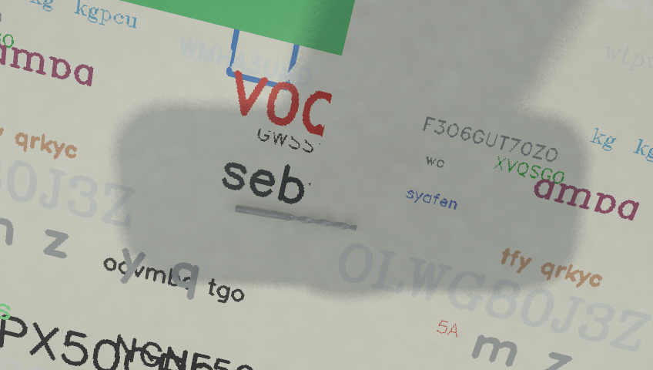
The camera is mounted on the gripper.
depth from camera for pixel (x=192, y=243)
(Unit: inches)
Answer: 9.1 inches
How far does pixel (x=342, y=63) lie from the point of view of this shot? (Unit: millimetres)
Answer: 208 millimetres
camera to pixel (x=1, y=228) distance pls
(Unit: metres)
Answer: 0.232 metres
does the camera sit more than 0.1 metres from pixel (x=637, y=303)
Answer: yes
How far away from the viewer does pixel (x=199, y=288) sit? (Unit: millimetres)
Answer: 235 millimetres
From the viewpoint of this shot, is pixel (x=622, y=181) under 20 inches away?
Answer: yes
